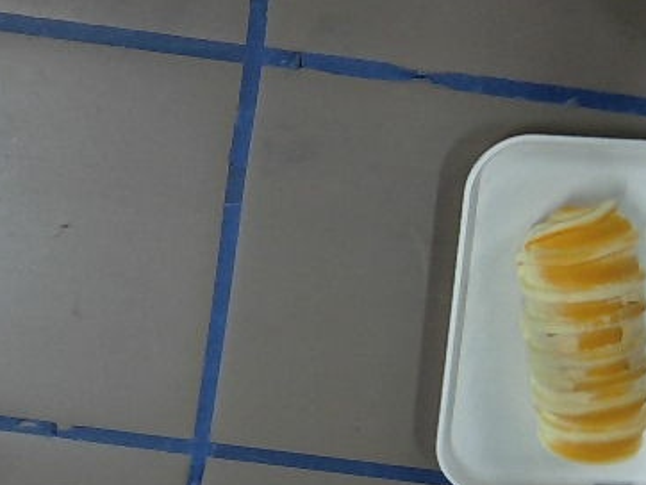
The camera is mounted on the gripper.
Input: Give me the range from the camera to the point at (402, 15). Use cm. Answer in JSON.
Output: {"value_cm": 43.7}
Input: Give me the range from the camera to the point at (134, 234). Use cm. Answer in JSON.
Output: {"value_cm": 46.4}
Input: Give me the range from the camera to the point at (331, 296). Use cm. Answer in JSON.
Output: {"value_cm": 48.0}
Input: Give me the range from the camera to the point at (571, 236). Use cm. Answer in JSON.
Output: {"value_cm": 43.9}
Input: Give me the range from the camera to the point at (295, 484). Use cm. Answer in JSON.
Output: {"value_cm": 51.4}
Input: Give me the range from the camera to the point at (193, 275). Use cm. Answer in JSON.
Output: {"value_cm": 47.3}
